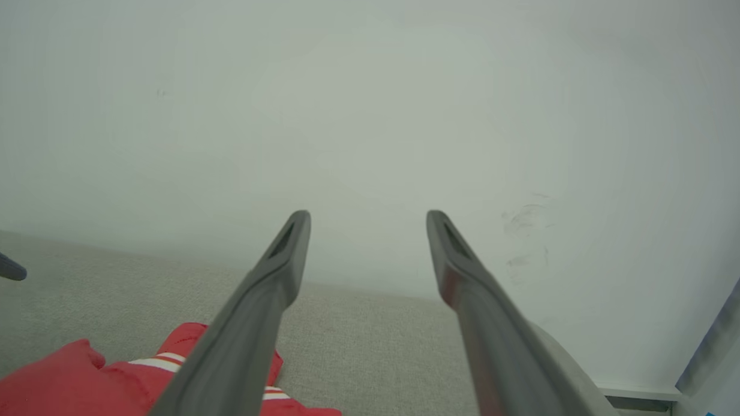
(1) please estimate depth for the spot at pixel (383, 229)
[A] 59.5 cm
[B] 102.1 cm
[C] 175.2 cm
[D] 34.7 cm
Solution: A
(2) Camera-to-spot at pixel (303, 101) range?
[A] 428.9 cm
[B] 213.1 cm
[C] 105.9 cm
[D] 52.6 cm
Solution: D
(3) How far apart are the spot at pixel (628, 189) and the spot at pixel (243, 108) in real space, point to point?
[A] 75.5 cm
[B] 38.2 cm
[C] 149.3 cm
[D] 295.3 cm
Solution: A
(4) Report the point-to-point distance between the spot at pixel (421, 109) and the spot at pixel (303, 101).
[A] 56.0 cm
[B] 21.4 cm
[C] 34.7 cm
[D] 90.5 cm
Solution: B
